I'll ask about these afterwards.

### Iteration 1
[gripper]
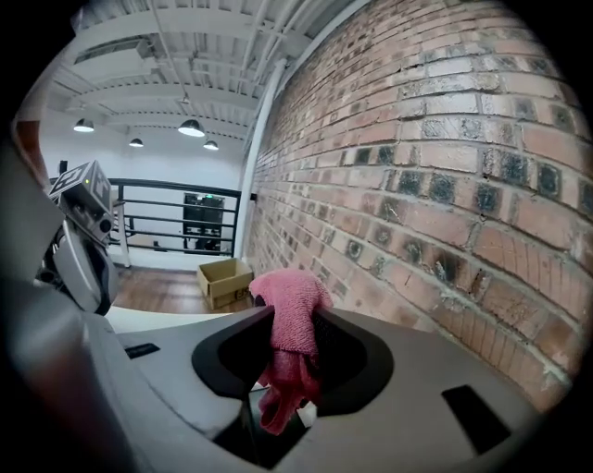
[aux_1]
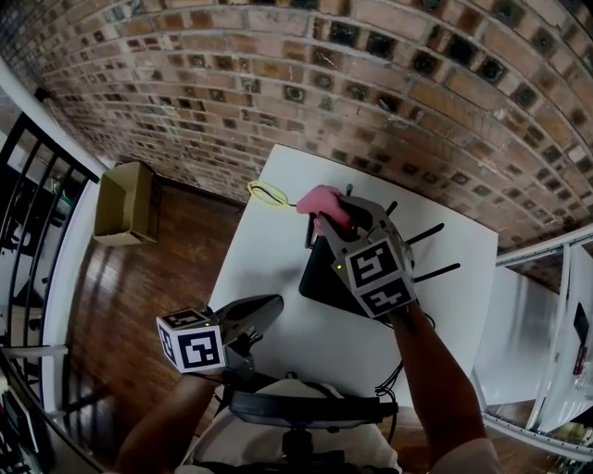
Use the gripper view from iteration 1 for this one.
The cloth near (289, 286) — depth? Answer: Approximately 10.1 cm.
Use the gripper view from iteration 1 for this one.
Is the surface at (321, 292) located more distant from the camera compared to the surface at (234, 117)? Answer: No.

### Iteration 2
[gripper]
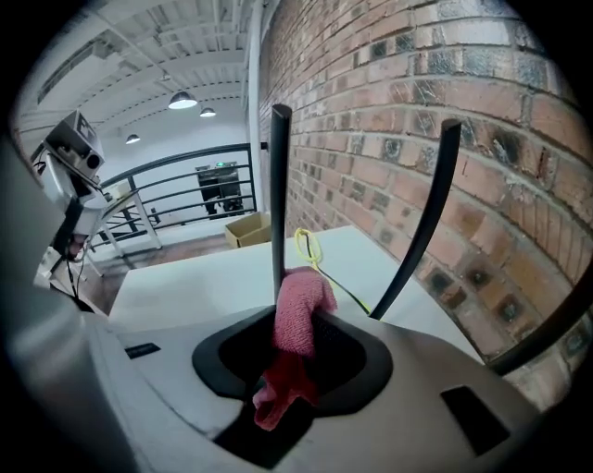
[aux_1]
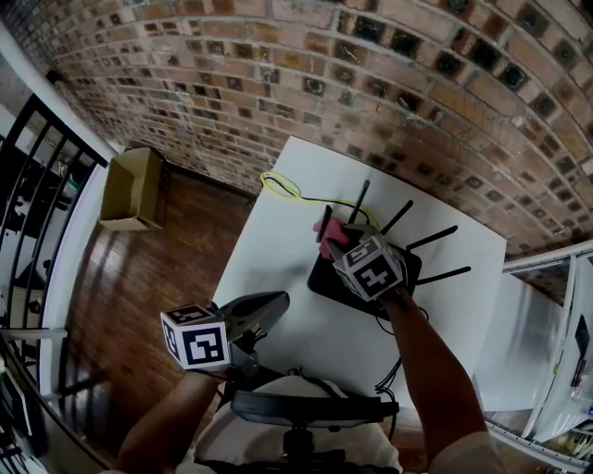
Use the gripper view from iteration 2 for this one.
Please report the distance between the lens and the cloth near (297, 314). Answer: Around 8.8 cm.
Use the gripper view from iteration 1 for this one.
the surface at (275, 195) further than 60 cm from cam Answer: Yes.
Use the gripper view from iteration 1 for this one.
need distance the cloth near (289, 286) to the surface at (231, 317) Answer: It comes to 4.6 cm.
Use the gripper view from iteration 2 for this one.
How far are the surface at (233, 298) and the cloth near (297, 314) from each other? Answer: ~16.5 cm
